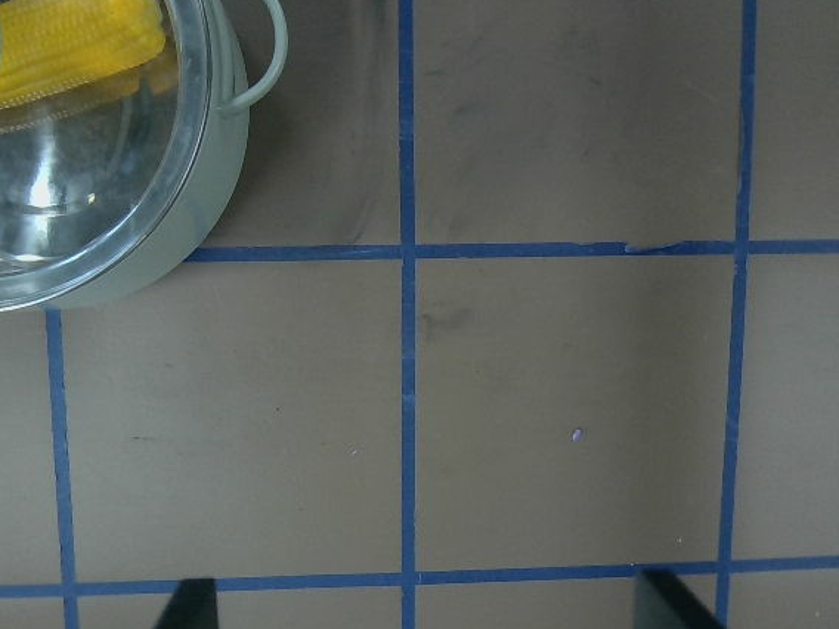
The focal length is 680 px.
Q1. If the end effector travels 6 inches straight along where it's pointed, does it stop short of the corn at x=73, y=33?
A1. Yes.

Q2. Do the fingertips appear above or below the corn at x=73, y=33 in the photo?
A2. Below.

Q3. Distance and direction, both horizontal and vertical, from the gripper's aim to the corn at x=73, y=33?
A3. 6.6 inches left and 7.8 inches up.

